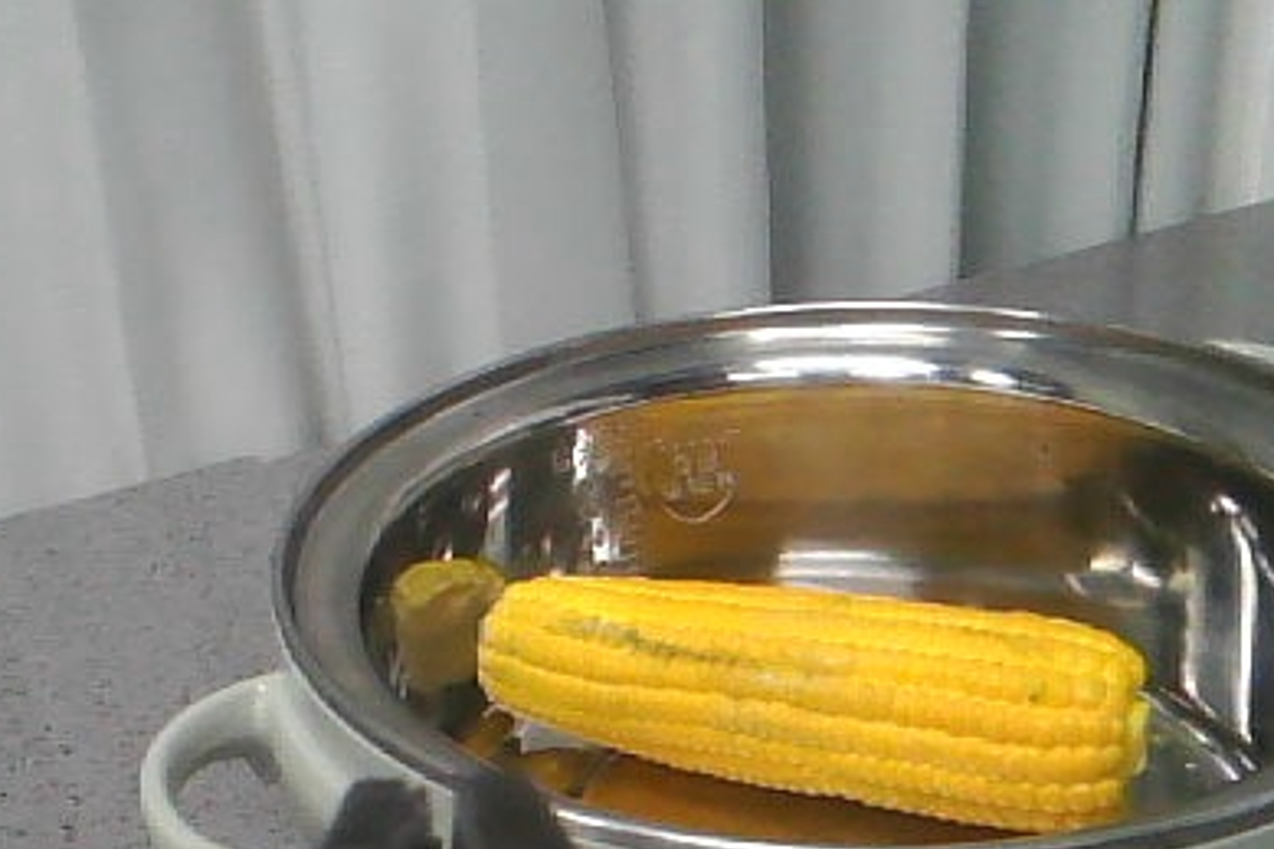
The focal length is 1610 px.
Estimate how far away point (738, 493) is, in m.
0.450
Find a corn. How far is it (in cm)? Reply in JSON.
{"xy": [954, 712], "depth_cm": 35.4}
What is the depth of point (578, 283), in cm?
75.9
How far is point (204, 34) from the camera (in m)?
0.669
